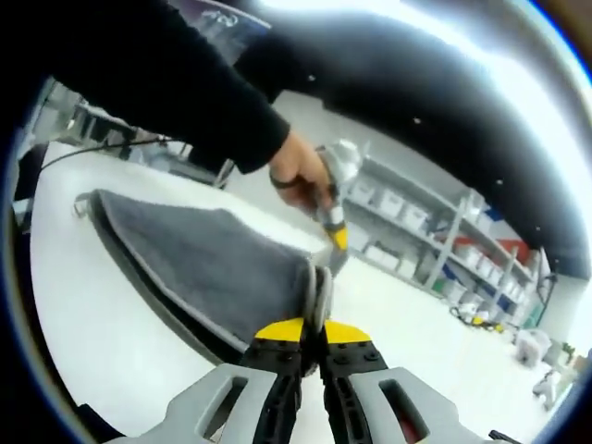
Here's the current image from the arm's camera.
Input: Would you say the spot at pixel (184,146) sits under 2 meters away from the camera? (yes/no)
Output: No
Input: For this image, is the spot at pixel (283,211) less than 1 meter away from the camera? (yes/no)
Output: No
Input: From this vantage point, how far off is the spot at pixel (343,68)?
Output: Approximately 1.91 meters
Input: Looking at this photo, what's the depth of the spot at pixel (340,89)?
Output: Approximately 2.32 meters
